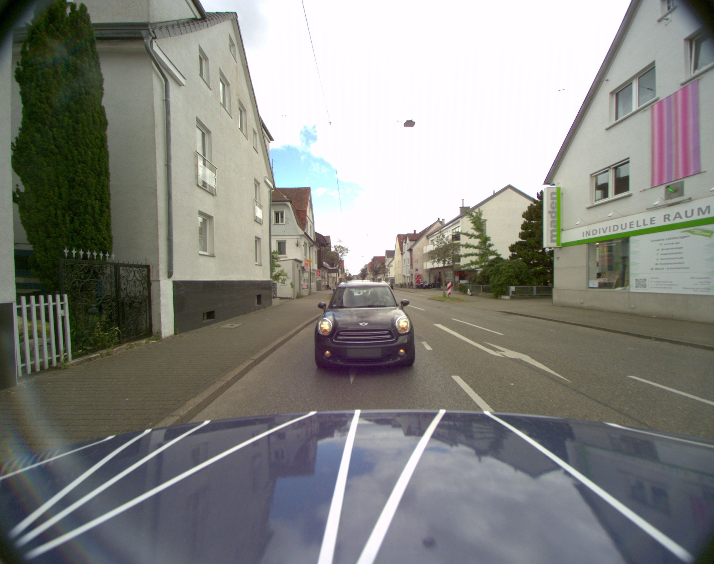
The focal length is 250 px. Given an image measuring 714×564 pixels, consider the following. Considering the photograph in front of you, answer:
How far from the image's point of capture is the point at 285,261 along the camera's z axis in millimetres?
21507

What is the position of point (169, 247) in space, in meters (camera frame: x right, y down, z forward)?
(-4.91, -0.97, 6.51)

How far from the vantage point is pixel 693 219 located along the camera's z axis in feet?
26.2

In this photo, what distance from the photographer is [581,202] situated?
39.0 ft

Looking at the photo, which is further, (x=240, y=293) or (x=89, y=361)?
(x=240, y=293)

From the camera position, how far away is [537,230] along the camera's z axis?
59.4 ft

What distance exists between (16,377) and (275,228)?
21421mm

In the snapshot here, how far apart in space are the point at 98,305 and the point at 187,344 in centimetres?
193

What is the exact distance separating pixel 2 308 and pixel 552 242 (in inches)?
700

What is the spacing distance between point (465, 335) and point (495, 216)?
93.8 feet

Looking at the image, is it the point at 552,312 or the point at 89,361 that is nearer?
the point at 89,361

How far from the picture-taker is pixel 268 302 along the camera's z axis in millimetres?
14180

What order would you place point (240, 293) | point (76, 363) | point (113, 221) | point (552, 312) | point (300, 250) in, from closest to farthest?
point (76, 363), point (113, 221), point (240, 293), point (552, 312), point (300, 250)

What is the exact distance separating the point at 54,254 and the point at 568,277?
18.0 m

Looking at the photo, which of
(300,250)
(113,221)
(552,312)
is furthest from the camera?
(300,250)

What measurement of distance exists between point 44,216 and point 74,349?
2.43 metres

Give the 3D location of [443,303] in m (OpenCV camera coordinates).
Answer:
(6.29, 1.41, 18.58)

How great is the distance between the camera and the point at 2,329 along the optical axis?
337cm

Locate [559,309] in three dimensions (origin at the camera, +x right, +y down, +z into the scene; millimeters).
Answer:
(9885, 1243, 12341)

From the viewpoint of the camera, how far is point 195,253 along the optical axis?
25.3 ft

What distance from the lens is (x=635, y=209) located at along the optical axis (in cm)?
963

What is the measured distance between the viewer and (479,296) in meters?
21.7

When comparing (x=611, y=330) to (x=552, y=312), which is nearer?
(x=611, y=330)
